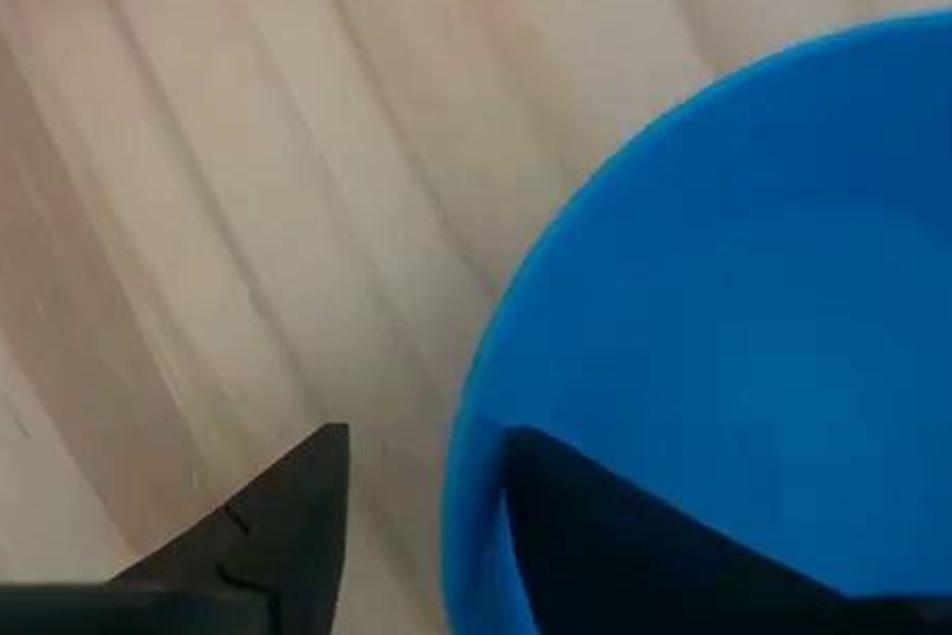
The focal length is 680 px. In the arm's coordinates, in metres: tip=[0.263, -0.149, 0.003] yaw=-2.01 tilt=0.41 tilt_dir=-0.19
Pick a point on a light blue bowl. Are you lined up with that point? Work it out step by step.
Light blue bowl: at (769, 333)
Going straight down, the gripper lands at: (444, 448)
Error right in the picture ~ 0.057 m
Error up in the picture ~ 0.019 m
Picture right, in the arm's axes = (cos(yaw), sin(yaw)) = (cos(-2.01), sin(-2.01)) = (-0.425, -0.905)
Picture up, in the arm's axes = (-sin(yaw), cos(yaw)) = (0.905, -0.425)
Move = error right * picture right + error up * picture up = 0.057 * (-0.425, -0.905) + 0.019 * (0.905, -0.425) = (-0.007, -0.060) m
New position = tip + move = (0.263, -0.149) + (-0.007, -0.060) = (0.256, -0.209) m
Distance to move = sqrt((-0.007)**2 + (-0.060)**2) = 0.060 m
Lined up (within 0.02 m)? 0.060 >= 0.02, so no
